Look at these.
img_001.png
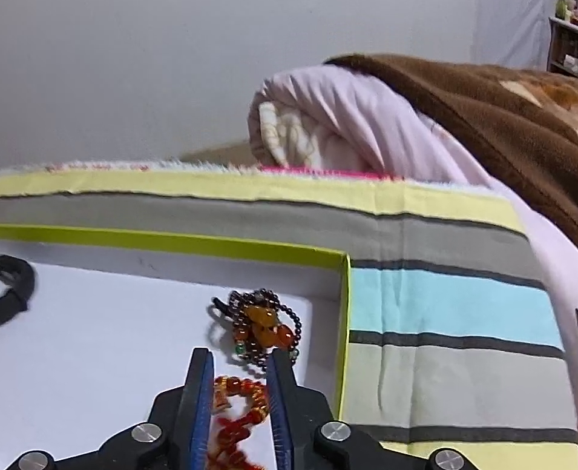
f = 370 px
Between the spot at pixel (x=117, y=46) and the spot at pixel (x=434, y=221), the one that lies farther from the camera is the spot at pixel (x=117, y=46).
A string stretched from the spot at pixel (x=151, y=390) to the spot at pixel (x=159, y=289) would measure 7 centimeters.
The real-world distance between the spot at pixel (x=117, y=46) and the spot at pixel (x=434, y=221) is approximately 110 centimeters.
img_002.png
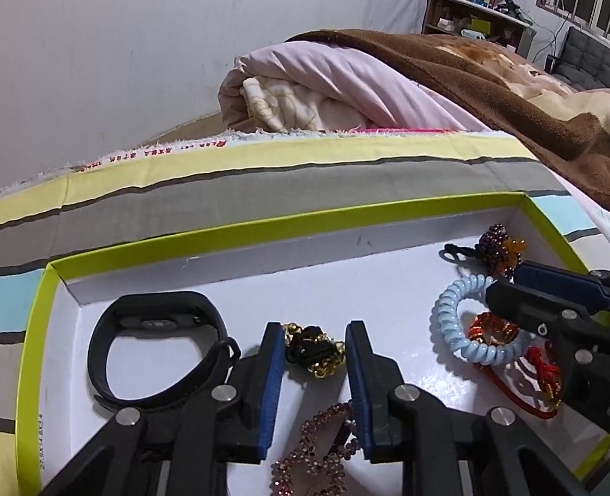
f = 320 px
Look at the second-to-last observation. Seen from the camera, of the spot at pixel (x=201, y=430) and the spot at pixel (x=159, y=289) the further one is the spot at pixel (x=159, y=289).
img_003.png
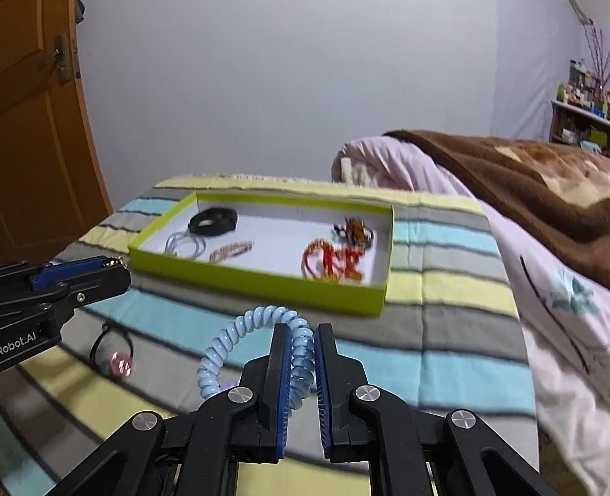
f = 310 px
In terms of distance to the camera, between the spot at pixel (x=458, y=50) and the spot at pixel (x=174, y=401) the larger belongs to the spot at pixel (x=458, y=50).
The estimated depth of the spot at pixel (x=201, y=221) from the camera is 40 centimeters.
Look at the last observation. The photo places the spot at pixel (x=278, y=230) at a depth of 38 centimeters.
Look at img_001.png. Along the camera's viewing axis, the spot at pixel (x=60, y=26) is 84 centimeters out.
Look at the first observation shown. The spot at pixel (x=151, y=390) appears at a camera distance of 16 centimeters.
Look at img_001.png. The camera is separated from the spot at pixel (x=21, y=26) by 78 centimeters.
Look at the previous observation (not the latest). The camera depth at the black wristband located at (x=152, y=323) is 12 centimeters.
